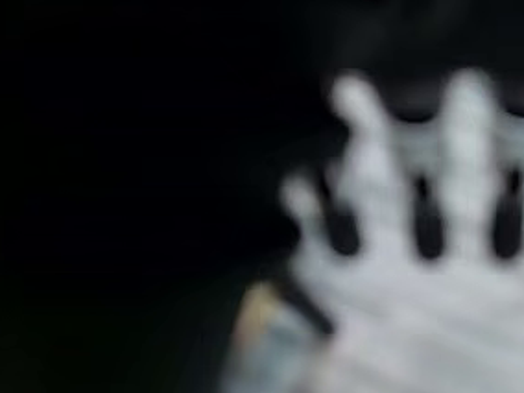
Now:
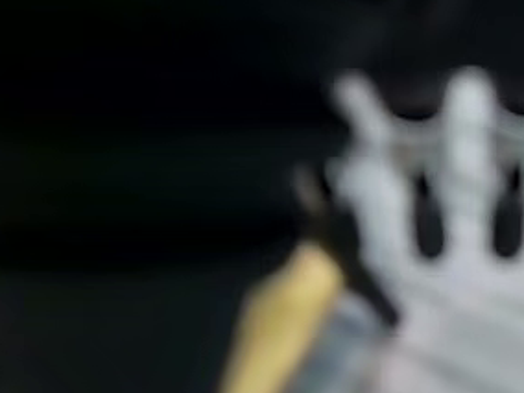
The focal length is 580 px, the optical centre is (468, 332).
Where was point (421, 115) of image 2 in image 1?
on the gripper
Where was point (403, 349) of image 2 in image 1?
[338, 361]
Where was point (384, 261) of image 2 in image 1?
[319, 275]
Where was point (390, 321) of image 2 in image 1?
[325, 334]
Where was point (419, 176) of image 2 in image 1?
on the gripper
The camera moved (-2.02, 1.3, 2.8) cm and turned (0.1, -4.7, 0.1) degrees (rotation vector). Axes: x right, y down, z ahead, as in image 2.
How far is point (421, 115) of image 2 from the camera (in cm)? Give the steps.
Match in image 1: it moves with the camera, so can't triangulate
Estimated depth ≈ 11.5 cm
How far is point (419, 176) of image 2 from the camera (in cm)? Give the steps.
Match in image 1: it moves with the camera, so can't triangulate
Estimated depth ≈ 13.4 cm
